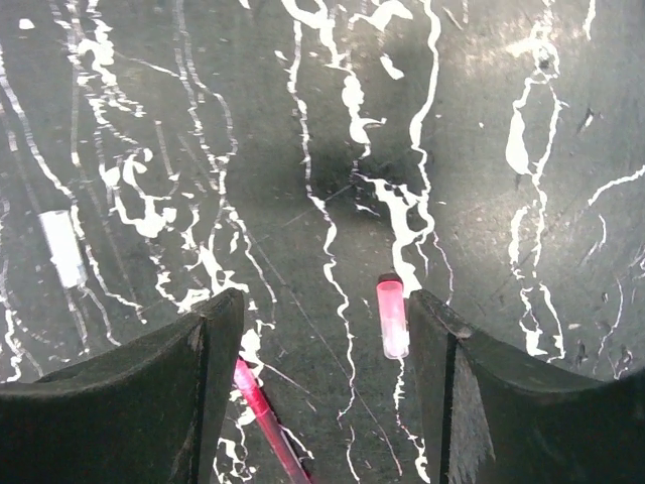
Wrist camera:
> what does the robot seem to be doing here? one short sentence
It seems to be lining up to pick up a small pink cap-like piece, maybe to fit it on a pen.
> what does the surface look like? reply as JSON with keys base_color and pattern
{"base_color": "black", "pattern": "white marble-like veins"}
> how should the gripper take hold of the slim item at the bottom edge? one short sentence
Close the fingers gently across its narrow width so it doesn't roll away.
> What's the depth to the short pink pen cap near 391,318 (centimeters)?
22.5
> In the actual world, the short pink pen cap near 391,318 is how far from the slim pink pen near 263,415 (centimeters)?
9.7
